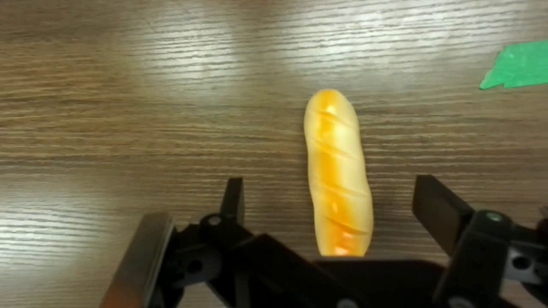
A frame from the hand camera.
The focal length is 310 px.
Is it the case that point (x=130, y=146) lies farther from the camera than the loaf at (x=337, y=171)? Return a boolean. True
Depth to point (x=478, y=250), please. It's 3.6 in away.
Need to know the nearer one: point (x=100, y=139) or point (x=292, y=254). That's point (x=292, y=254).
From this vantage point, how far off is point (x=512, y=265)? The camera is 4.5 in from point (x=512, y=265).
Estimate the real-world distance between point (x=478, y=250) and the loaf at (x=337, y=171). roughly 3.8 in
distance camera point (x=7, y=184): 9.0 in, roughly.
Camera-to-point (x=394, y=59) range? Estimated at 7.8 in.
